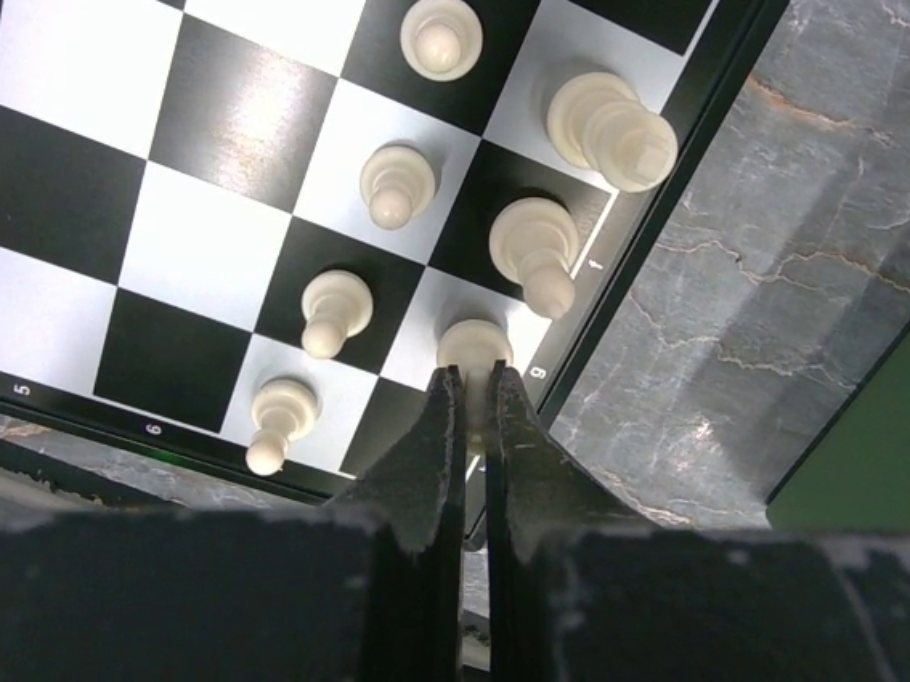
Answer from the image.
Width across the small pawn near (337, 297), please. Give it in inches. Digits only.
0.6
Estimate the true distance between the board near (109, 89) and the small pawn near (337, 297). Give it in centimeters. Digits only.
6.2
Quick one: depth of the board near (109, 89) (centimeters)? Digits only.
13.9
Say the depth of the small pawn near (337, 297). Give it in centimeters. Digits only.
15.4
